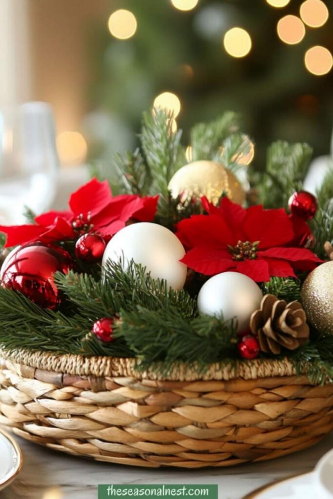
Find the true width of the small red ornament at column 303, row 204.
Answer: ~2.9 cm
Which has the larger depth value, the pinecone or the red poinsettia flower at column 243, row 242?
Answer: the red poinsettia flower
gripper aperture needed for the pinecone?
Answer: ~5.1 cm
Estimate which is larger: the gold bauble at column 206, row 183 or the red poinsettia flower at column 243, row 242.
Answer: the red poinsettia flower
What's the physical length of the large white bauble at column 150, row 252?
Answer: ~7.4 cm
